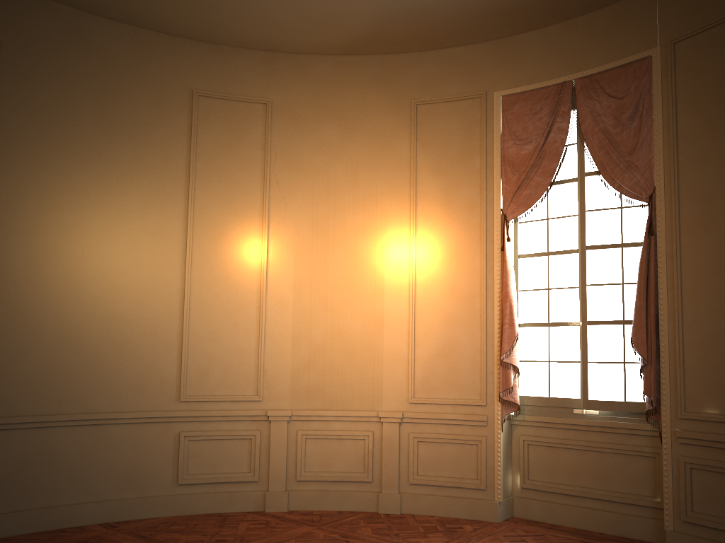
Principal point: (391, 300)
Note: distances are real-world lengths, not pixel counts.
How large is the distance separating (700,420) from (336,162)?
376 cm

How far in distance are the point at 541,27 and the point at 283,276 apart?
10.4ft

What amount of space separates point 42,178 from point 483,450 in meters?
4.25

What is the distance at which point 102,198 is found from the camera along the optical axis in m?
5.30

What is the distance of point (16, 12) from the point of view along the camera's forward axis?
16.3 ft

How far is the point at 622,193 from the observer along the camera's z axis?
16.2 feet

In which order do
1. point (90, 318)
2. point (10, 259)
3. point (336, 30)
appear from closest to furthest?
point (10, 259)
point (90, 318)
point (336, 30)

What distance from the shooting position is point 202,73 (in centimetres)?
577

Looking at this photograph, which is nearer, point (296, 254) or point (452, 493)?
point (452, 493)

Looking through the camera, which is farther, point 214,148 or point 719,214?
point 214,148

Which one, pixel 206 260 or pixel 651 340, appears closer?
pixel 651 340

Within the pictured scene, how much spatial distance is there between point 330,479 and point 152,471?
1.52m

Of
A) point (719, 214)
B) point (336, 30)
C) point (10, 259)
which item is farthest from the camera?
point (336, 30)

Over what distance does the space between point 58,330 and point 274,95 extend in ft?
9.29

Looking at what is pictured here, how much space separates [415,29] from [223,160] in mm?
2089

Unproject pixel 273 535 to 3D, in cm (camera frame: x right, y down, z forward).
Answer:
(-90, 181, 482)

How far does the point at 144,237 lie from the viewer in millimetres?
5450

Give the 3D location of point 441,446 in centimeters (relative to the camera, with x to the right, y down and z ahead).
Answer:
(44, 129, 554)

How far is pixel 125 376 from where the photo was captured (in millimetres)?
5298

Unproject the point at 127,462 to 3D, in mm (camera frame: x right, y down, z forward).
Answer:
(-2208, 1361, 5258)

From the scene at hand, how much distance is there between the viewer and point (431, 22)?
5.43 meters

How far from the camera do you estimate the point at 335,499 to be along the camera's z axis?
18.4 ft

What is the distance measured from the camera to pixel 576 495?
518 cm
